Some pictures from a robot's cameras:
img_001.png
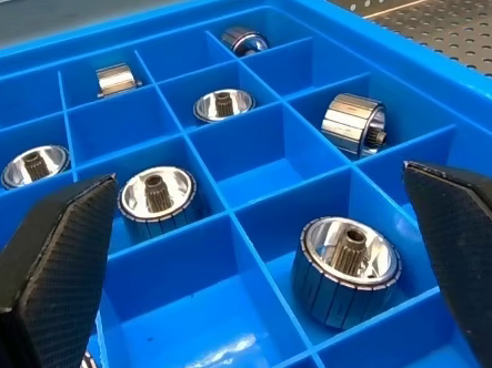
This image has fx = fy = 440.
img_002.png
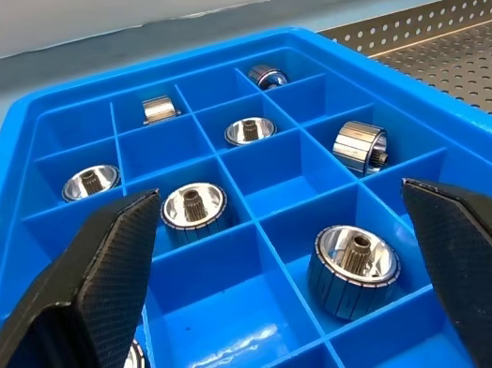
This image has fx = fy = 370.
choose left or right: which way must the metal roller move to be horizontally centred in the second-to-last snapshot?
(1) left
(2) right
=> 1
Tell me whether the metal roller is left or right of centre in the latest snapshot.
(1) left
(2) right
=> 2
